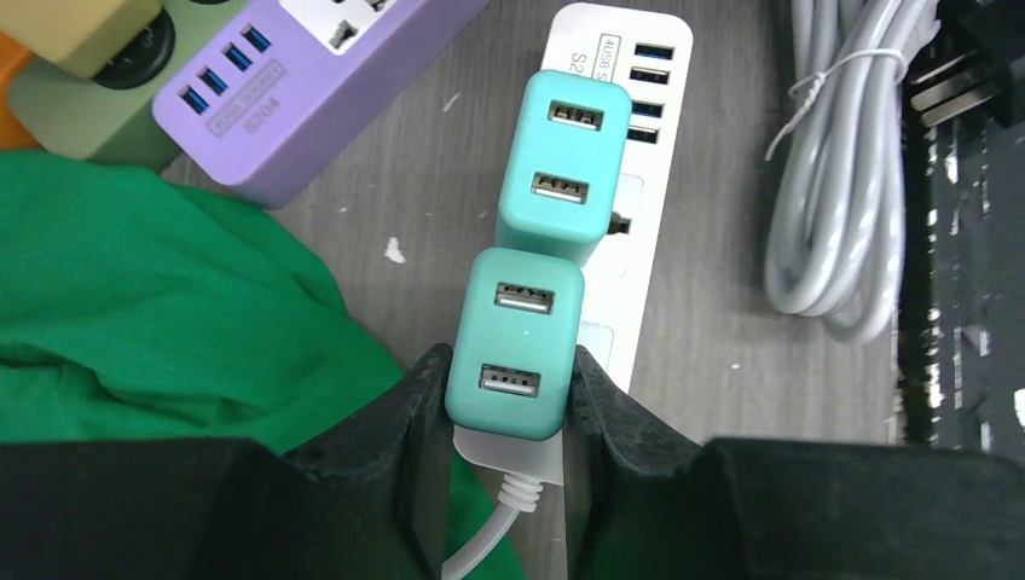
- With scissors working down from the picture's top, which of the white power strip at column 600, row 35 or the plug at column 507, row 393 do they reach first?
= the white power strip
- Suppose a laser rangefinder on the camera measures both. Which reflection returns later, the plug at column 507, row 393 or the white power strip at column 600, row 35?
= the white power strip
